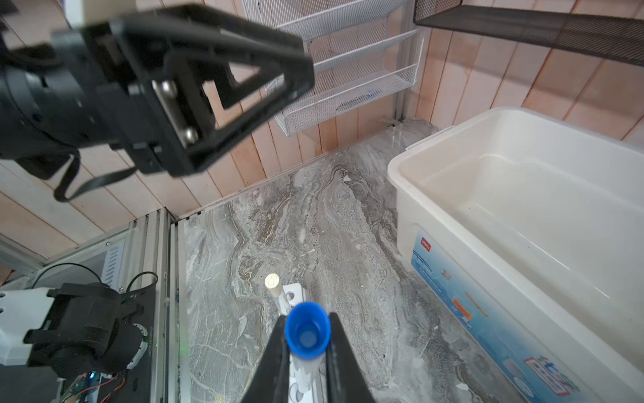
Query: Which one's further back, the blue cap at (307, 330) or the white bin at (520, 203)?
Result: The white bin
